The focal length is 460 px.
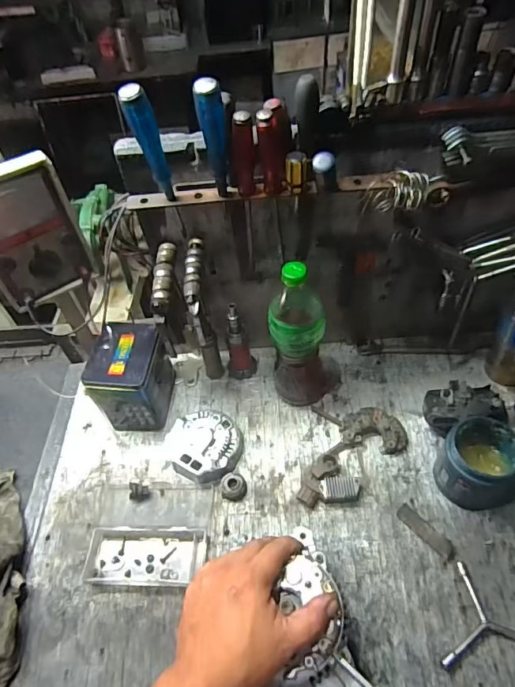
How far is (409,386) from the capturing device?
77.1 cm

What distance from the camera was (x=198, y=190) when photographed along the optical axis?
0.559 meters

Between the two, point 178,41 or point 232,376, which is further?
point 178,41

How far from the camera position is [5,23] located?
2.152 metres

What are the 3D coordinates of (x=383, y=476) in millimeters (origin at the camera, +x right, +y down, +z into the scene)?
(185, 196, 673)

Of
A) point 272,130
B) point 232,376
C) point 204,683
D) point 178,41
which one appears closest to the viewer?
point 204,683

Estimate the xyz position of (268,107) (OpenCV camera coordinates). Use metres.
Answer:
(0.011, -0.249, 0.484)

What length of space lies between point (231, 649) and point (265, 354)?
50.6 cm

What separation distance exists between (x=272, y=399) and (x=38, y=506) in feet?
1.303

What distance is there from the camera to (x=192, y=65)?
242.7cm

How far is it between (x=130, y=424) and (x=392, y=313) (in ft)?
1.576

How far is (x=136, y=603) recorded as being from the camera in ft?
1.949

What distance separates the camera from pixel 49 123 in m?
2.366

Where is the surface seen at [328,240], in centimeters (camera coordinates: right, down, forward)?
(10.0, -14.6, 64.7)

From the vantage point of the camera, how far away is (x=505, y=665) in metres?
0.520

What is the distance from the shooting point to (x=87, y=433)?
76.5 centimetres

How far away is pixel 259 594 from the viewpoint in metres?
0.414

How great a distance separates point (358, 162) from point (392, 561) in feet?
1.667

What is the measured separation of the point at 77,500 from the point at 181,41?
258.5cm

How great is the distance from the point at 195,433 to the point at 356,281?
1.113 ft

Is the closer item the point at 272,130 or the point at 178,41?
the point at 272,130

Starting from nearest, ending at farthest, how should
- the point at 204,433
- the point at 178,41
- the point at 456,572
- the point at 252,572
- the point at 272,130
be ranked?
1. the point at 252,572
2. the point at 272,130
3. the point at 456,572
4. the point at 204,433
5. the point at 178,41
